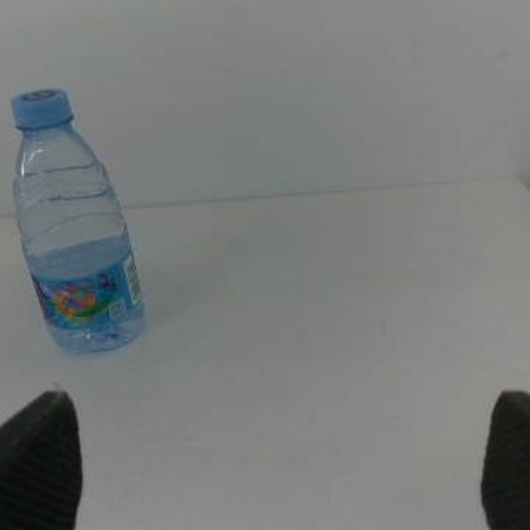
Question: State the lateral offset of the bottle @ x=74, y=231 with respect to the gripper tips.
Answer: 0.113 m left

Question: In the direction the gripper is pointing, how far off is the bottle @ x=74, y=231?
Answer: 0.291 m

